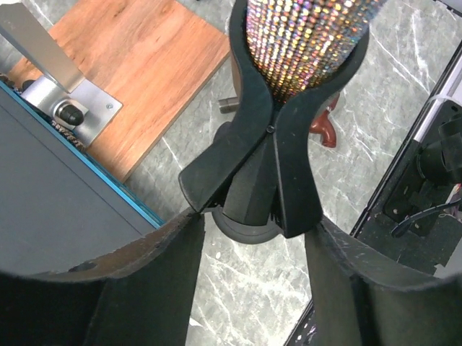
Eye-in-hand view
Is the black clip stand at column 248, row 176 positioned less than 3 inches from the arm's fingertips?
Yes
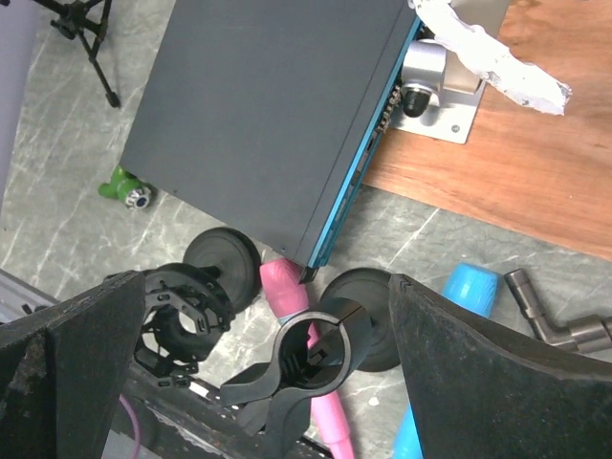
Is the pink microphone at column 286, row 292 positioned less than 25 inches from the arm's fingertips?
Yes
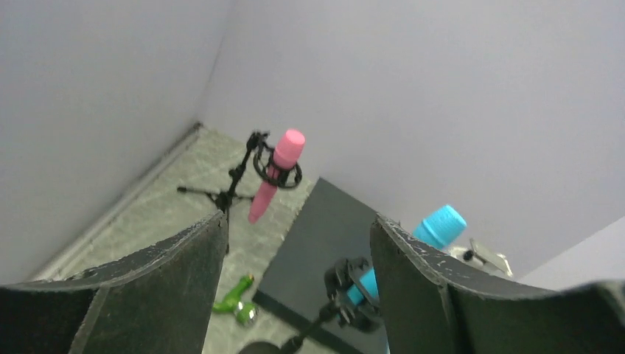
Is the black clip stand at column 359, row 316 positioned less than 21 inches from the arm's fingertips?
Yes
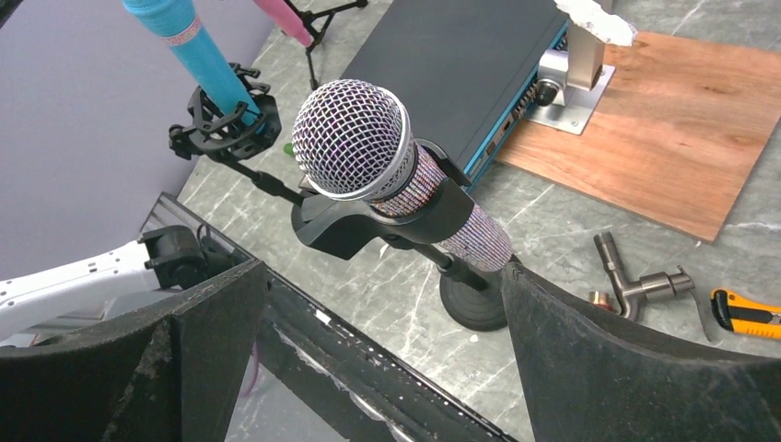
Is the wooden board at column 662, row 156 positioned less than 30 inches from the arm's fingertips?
Yes
